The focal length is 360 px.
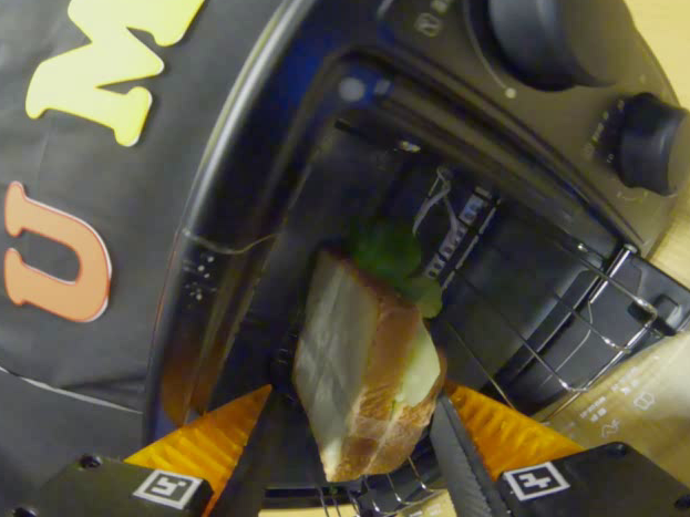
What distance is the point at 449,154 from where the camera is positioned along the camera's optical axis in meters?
0.082

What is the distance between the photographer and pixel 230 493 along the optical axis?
6.7 cm

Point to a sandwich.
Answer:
(363,363)

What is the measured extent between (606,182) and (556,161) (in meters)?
0.032

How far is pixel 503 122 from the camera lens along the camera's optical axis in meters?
0.076

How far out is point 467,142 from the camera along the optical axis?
80 mm

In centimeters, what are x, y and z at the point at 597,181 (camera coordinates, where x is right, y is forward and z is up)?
(8.5, 9.5, 2.9)

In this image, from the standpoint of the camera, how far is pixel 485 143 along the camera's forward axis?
0.082m

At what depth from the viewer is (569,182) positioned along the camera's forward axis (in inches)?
3.67

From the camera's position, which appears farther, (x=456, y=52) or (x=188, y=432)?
(x=188, y=432)

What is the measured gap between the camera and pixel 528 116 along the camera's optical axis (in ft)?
0.251

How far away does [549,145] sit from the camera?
3.26 inches

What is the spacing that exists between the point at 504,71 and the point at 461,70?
0.51 inches

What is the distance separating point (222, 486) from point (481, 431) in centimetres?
7.9

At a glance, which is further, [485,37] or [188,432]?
[188,432]

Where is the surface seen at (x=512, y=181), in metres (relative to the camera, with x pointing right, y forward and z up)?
(0.048, 0.092, 0.025)

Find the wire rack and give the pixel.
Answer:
[519, 309]

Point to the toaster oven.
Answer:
(408, 175)

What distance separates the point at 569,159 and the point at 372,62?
67 millimetres
